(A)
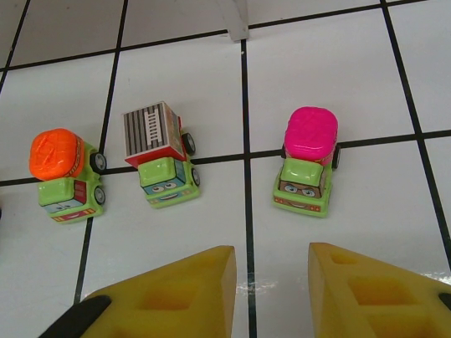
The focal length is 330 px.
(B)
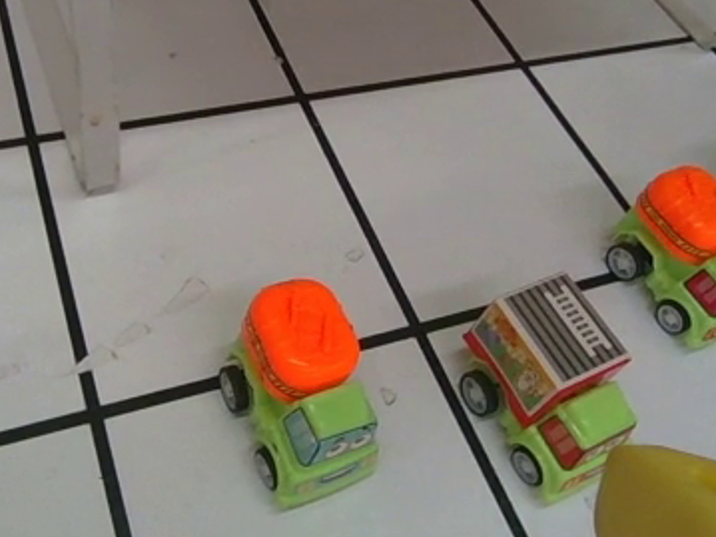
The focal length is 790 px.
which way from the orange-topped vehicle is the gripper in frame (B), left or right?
left

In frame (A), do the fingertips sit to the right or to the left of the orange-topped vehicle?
right

